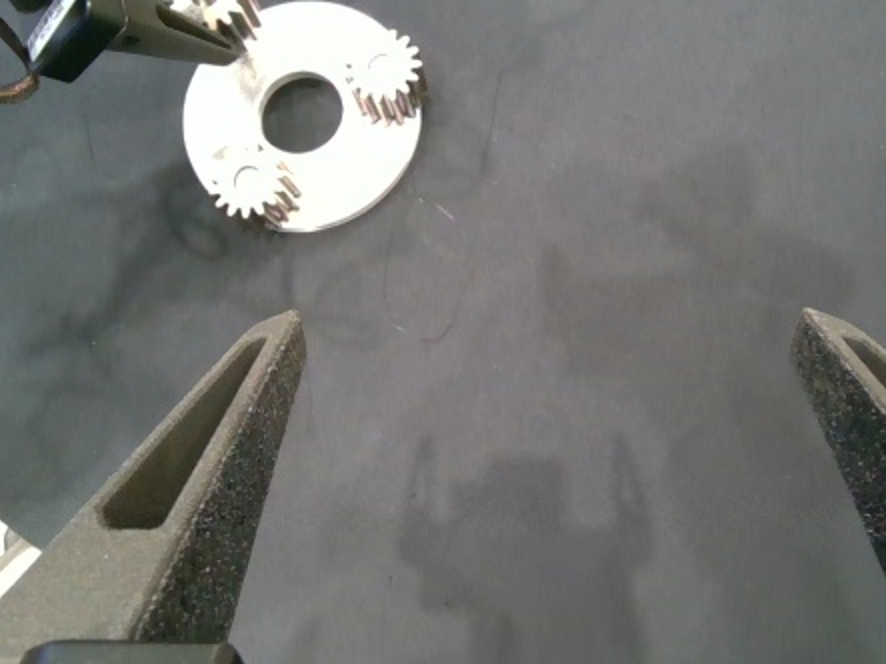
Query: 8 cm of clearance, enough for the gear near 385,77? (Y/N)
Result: Y
